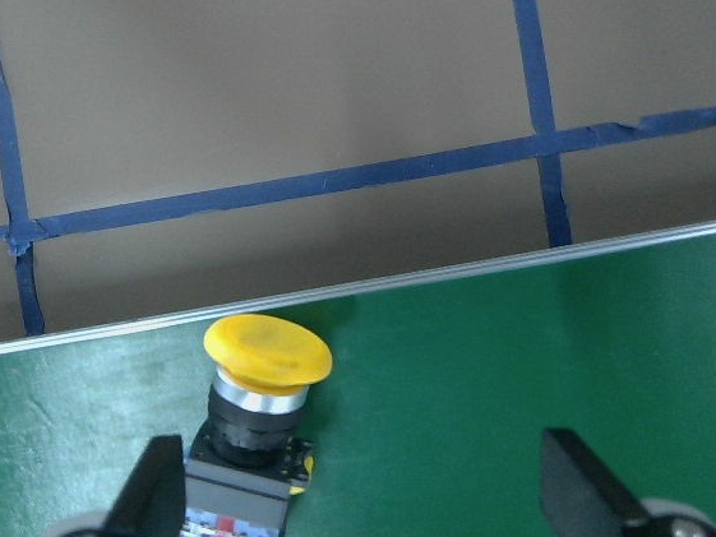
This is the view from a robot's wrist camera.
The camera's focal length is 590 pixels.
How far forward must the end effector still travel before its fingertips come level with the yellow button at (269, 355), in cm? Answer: About 3.8 cm
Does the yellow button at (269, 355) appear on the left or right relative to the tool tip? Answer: Left
